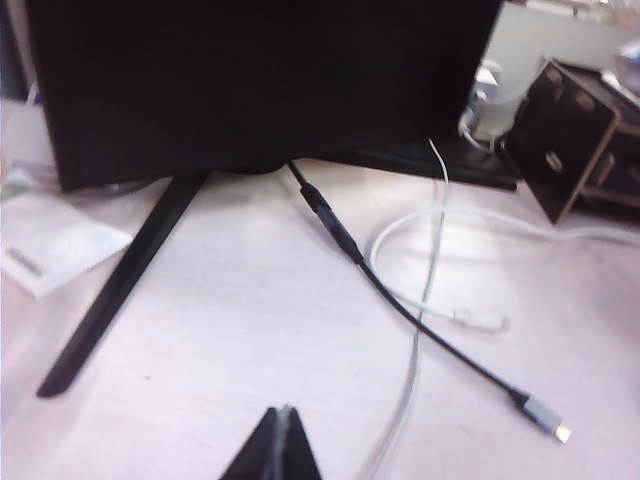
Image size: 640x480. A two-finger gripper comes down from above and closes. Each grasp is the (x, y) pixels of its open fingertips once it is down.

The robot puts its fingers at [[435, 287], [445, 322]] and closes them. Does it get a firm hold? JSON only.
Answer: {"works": false, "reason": "slips"}

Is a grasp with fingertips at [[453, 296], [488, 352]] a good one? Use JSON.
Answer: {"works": true}

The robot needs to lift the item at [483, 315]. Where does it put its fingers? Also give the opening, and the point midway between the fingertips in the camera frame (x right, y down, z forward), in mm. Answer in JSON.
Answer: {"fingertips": [[466, 305], [474, 341]], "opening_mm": 34, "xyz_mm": [98, 57, 316]}

